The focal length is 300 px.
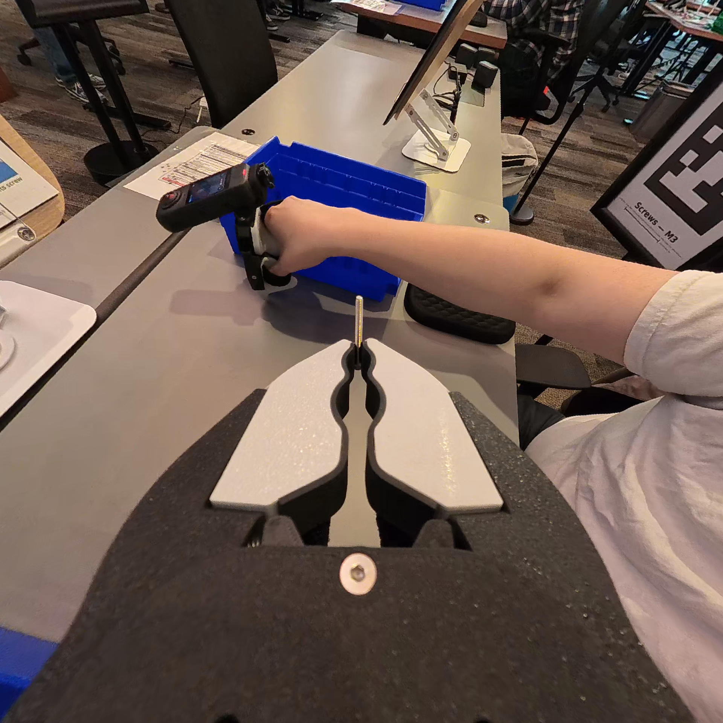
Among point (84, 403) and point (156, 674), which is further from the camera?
point (84, 403)

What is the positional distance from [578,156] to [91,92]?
131.72 inches

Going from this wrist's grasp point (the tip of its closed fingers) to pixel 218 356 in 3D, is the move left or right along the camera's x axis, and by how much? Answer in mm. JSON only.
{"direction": "left", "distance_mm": 190}

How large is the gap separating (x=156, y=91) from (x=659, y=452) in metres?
3.444

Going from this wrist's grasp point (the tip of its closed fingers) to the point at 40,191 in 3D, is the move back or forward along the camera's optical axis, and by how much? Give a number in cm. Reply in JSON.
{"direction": "forward", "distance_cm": 15.6}

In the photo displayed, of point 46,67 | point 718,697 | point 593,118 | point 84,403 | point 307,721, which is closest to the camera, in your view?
point 307,721

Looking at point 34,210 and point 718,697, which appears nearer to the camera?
point 718,697

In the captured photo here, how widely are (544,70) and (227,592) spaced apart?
2388 millimetres

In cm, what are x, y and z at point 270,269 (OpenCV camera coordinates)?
(-11.6, -11.7, 38.7)

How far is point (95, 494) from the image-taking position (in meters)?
0.305

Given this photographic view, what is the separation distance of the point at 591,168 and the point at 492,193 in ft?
8.391

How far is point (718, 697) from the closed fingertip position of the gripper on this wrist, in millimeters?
379

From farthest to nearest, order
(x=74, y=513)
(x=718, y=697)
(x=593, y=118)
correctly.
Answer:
(x=593, y=118) > (x=74, y=513) > (x=718, y=697)

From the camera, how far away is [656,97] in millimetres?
2797

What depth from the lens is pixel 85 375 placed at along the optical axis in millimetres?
367

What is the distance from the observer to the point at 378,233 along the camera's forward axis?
13.30 inches

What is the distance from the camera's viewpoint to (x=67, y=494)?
11.85 inches

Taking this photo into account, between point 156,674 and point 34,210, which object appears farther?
point 34,210

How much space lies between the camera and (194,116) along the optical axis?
215.8 cm

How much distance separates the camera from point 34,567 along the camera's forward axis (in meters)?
0.269

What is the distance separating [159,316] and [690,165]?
3.000ft

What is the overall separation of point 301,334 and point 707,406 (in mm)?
447

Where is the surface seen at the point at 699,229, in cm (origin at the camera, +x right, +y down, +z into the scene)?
(60.7, -23.7, 54.4)

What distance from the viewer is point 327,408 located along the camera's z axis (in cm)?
8.9

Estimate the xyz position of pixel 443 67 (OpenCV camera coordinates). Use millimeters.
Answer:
(345, -1245, 1285)

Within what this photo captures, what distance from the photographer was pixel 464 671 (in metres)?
0.040

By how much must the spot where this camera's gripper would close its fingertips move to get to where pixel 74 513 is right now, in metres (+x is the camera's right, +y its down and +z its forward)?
(-0.277, 0.155, 0.150)
